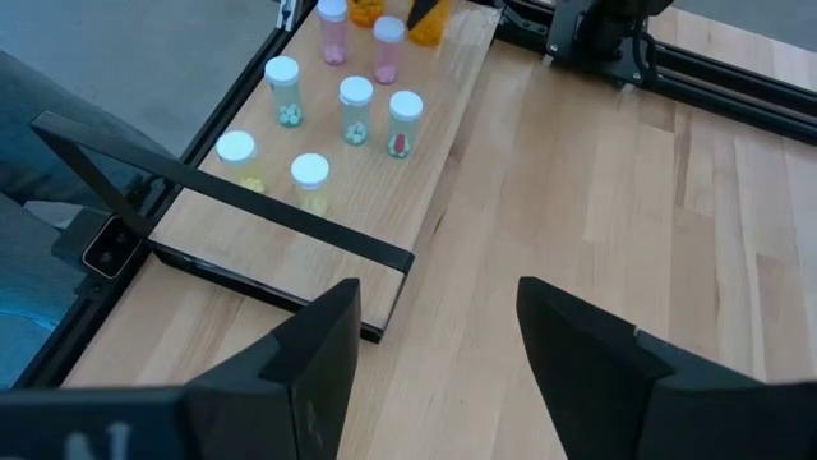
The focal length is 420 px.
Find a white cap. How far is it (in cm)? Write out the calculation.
Pixel: (406, 102)
Edges: (389, 106), (423, 106)
Apparent size = 423 - 389 = 34 px
Actual size ≈ 2.7 cm
Depth = focal length × actual size / apparent size = 420 × 2.7 / 34 = 33.4 cm
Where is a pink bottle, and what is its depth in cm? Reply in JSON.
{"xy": [389, 30], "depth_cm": 36.9}
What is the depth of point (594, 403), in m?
0.077
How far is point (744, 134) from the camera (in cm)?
52.2
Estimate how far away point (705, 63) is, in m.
0.546
